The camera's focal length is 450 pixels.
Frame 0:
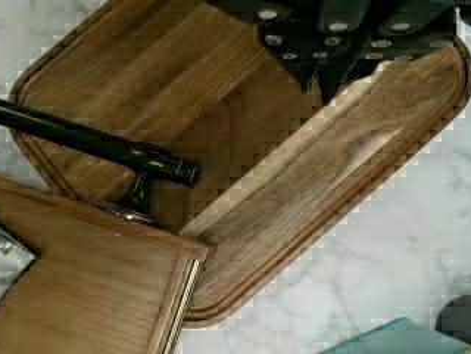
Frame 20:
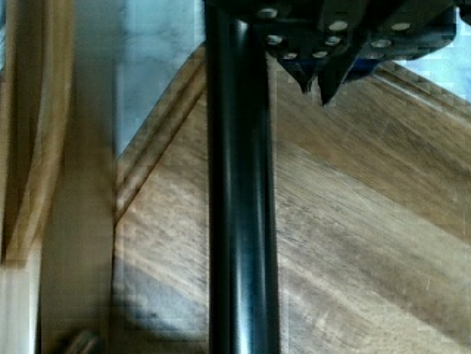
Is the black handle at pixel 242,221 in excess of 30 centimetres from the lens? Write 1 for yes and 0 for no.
0
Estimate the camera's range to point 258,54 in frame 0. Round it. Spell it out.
Forty-five centimetres.
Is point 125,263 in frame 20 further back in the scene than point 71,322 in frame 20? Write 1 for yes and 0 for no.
1
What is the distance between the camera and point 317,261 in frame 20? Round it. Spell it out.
Twenty-one centimetres.
